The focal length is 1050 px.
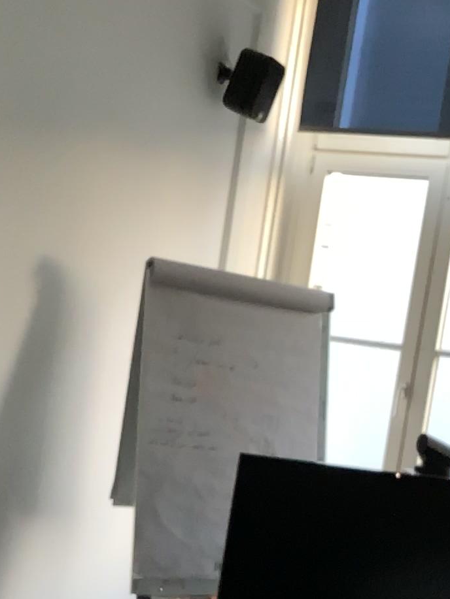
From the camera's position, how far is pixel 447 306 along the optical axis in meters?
4.43

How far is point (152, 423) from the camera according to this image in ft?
10.8

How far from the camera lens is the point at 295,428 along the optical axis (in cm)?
358

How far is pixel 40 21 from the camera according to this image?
124 inches

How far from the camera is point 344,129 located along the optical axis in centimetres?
461

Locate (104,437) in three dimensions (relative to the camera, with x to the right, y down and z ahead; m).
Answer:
(-0.42, 0.48, 3.63)

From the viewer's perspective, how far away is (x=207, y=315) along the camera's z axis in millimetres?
3481

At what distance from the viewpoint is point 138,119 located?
366cm

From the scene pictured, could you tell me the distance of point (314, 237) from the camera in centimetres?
486

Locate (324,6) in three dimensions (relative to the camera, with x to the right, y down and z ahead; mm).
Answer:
(433, -1253, 4673)

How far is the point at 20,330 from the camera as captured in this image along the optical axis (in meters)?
3.22

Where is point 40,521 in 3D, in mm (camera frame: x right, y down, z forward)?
(-609, 731, 3435)
